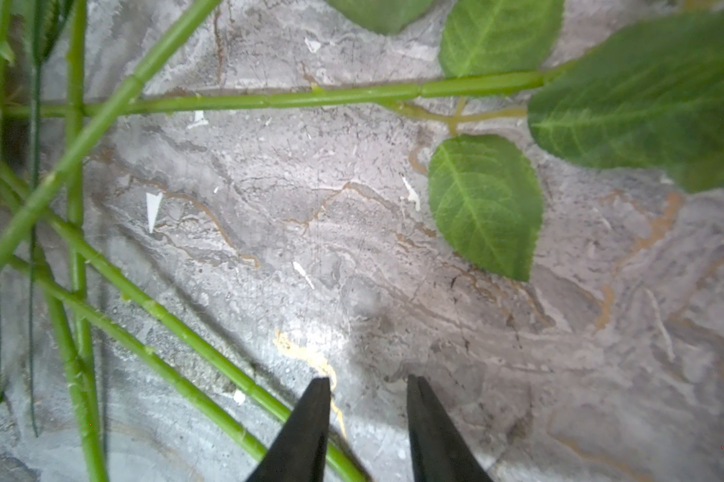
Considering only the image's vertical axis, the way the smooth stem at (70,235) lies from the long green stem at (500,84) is down.
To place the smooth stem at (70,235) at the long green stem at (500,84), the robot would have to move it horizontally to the right in the image.
